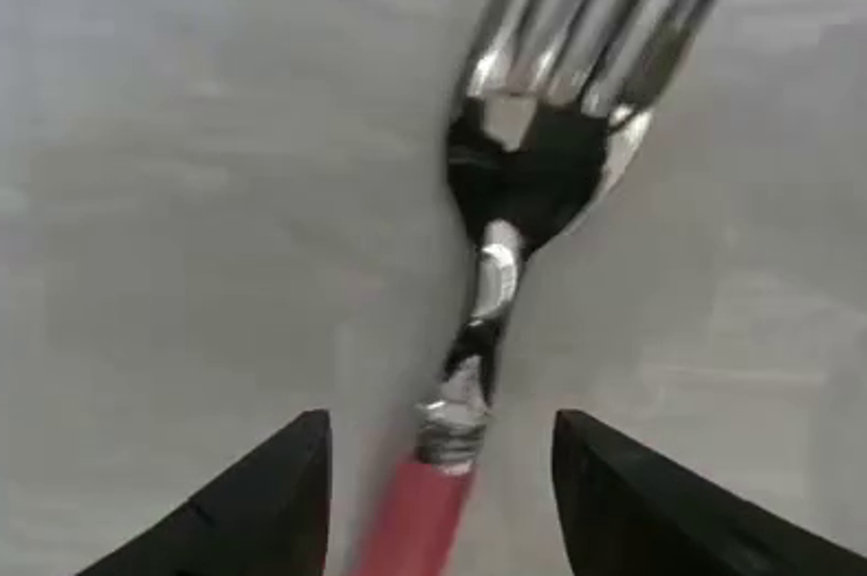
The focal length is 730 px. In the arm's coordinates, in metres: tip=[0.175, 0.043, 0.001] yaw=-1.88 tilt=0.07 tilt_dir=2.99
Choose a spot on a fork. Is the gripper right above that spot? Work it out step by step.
Fork: pixel (489, 313)
Where the gripper would land: (455, 354)
Gap right in the image: about 0.006 m
Gap up in the image: about 0.008 m
Image right, in the arm's axes = (cos(yaw), sin(yaw)) = (cos(-1.88), sin(-1.88)) = (-0.304, -0.953)
Image up, in the arm's axes = (-sin(yaw), cos(yaw)) = (0.953, -0.304)
Move = gap right * image right + gap up * image up = 0.006 * (-0.304, -0.953) + 0.008 * (0.953, -0.304) = (0.006, -0.008) m
Goal = tip + move = (0.175, 0.043) + (0.006, -0.008) = (0.181, 0.035) m
Length of the move = sqrt(0.006^2 + (-0.008)^2) = 0.010 m
Lined up (within 0.02 m)? 0.010 < 0.02, so yes
